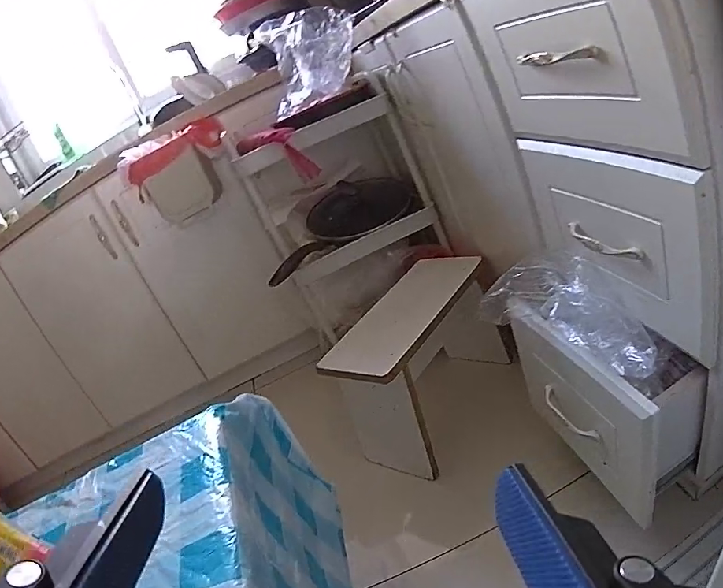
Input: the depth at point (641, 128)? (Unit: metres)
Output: 0.386 metres
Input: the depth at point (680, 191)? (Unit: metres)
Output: 0.370 metres
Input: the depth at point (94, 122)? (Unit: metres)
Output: 1.536 metres
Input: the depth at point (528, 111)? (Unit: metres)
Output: 0.561 metres
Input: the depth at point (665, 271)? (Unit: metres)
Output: 0.442 metres
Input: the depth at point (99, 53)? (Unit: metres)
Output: 1.484 metres
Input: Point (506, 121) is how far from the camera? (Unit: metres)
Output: 0.636 metres
